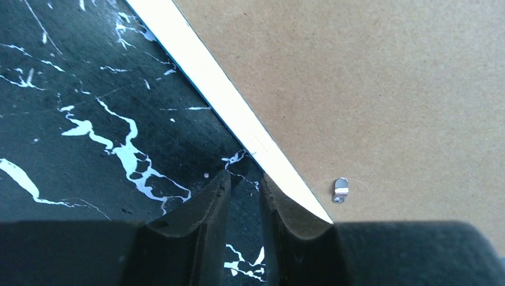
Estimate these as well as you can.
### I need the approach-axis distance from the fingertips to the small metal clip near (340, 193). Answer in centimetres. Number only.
1.2

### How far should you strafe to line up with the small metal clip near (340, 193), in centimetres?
right: 7.1

